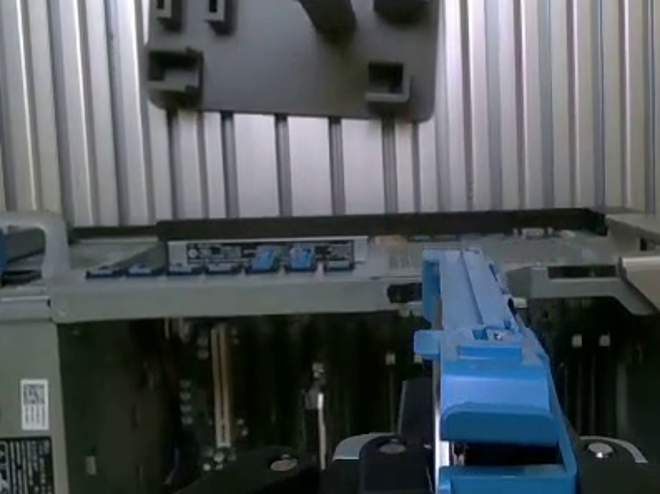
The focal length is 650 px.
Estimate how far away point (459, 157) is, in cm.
49.0
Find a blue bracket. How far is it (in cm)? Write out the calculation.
Pixel: (497, 401)
Opposite edges: (437, 424), (559, 406)
Size in pixels = √((559 − 437)² + (424 − 406)²) = 123 px
Actual size ≈ 2.0 cm
Distance = focal length × actual size / size in pixels = 650 × 2.0 / 123 = 10.6 cm
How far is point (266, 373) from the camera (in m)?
0.471
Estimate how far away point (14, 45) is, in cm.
46.5
